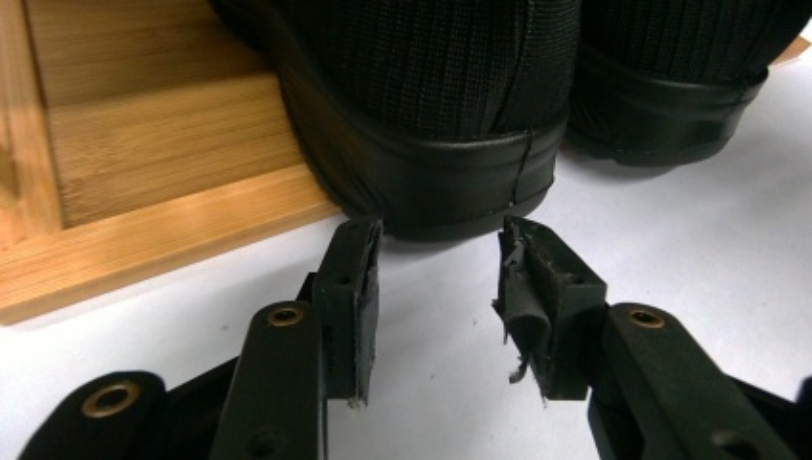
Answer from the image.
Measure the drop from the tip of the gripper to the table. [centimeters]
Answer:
3.5 cm
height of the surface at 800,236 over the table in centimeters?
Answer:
0.0 cm
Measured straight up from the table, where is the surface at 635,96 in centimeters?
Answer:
4.2 cm
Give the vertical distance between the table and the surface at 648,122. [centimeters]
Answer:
3.5 cm
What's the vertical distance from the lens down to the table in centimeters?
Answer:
13.2 cm
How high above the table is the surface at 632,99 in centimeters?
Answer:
4.0 cm
